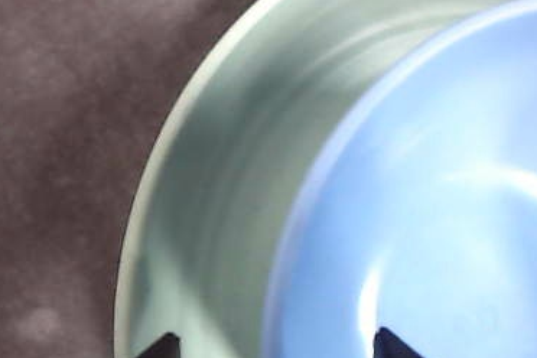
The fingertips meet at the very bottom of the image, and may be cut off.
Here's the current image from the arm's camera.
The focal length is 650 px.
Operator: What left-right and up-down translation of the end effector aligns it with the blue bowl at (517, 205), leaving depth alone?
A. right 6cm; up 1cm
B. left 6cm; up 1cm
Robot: A
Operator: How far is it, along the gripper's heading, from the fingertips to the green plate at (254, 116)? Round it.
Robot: 5cm
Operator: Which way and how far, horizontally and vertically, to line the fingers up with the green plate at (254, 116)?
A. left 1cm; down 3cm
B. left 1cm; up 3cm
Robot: B
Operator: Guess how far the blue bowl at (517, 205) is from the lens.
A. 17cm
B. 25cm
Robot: A
